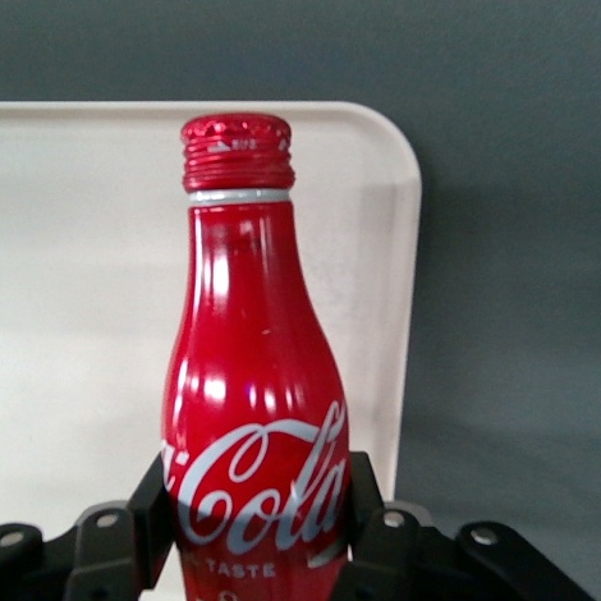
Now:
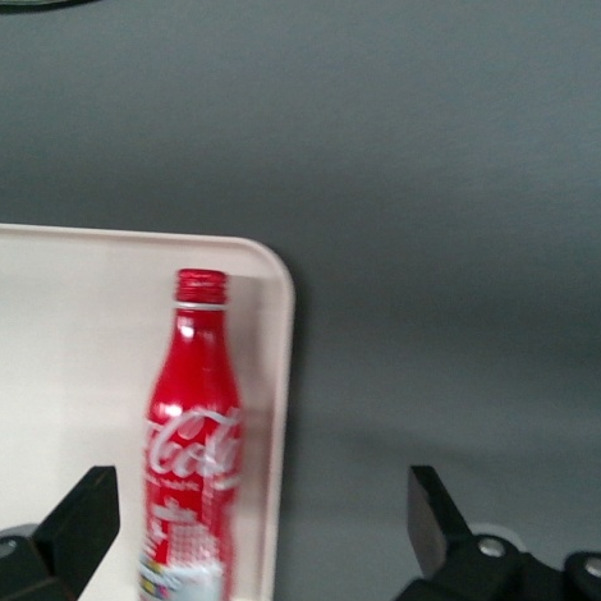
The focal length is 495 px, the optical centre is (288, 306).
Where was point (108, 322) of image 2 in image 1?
[157, 232]
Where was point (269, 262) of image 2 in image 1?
[375, 139]
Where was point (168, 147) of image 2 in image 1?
out of view
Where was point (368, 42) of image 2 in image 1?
out of view
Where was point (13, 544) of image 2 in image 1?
on the gripper
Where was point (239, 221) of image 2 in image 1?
[333, 79]
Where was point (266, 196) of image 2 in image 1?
[372, 38]
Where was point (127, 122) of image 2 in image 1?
out of view
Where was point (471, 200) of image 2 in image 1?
out of view
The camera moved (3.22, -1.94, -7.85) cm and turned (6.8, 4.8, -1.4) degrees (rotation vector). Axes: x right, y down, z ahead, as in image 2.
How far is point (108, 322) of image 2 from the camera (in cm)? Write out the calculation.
In image 1: (157, 232)
Lens distortion: small
Without the rotation = (157, 232) rotated by (-6.8, -4.8, 1.4) degrees = (114, 286)
Disparity in y = 286 - 322 = -36 px
Pixels from centre = 286 - 306 = -20 px
Depth = (focal length * move down - pixels from centre * move ahead) / disparity = (495 * (-1.94) - (-20) * (-7.85)) / (-36) = (-960.3 - 157) / (-36) = -1117.3 / (-36) = 31.0 cm
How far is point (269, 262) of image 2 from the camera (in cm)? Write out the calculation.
In image 1: (375, 139)
Lens distortion: small
Without the rotation = (375, 139) rotated by (-6.8, -4.8, 1.4) degrees = (334, 205)
Disparity in x = 334 - 269 = 65 px
Pixels from centre = 334 - 288 = 46 px
Depth = (focal length * move right - pixels from centre * move ahead) / disparity = (495 * 3.22 - 46 * (-7.85)) / 65 = (1593.9 - (-361.1)) / 65 = 1955 / 65 = 30.1 cm
